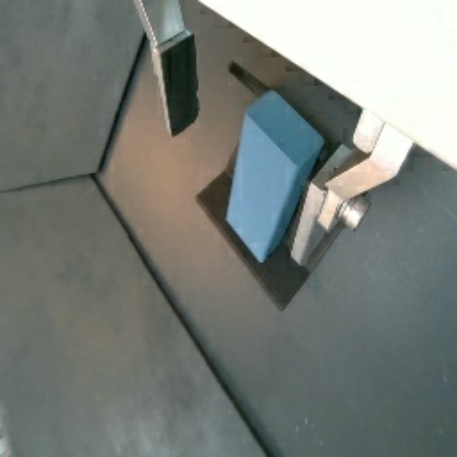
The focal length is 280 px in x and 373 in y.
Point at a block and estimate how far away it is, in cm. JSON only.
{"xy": [279, 150], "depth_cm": 18.2}
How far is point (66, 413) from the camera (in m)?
0.312
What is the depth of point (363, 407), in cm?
25.5
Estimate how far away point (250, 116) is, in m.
0.190
